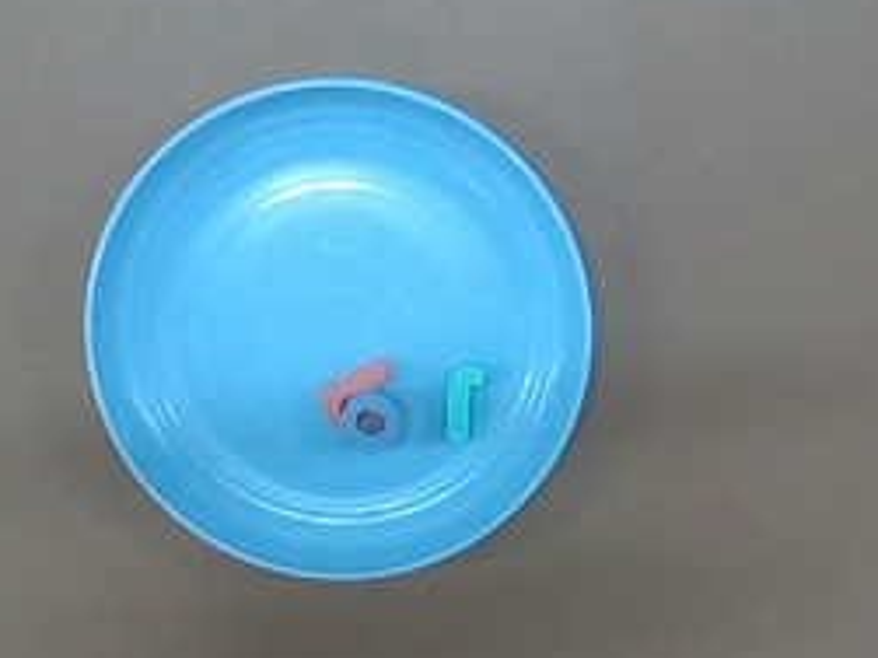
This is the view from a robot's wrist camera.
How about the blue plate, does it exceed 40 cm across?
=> No.
